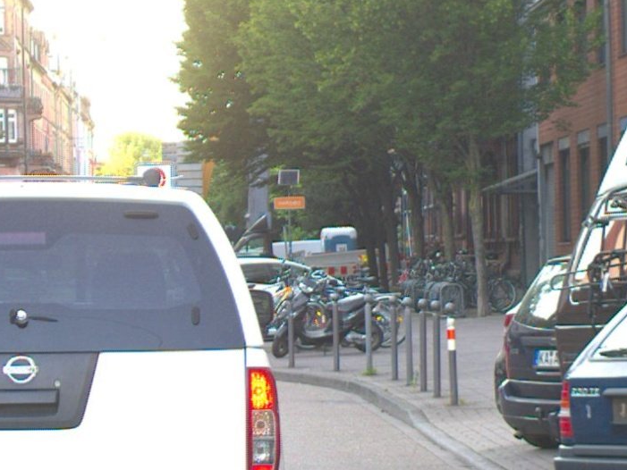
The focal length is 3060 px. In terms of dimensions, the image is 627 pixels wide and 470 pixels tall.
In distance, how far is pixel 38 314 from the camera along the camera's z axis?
985 centimetres

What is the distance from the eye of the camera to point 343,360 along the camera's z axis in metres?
38.9

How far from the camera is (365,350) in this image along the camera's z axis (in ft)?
124

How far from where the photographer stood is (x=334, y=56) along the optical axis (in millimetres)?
64818

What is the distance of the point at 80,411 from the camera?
9777 millimetres

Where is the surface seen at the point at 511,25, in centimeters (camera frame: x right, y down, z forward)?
(362, -383, 5652)

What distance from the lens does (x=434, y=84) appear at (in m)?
57.1

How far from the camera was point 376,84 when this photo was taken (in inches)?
2287

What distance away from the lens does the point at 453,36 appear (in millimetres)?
57503

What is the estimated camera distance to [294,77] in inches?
2962

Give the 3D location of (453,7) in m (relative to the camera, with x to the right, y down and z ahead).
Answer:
(2.58, -4.16, 56.54)
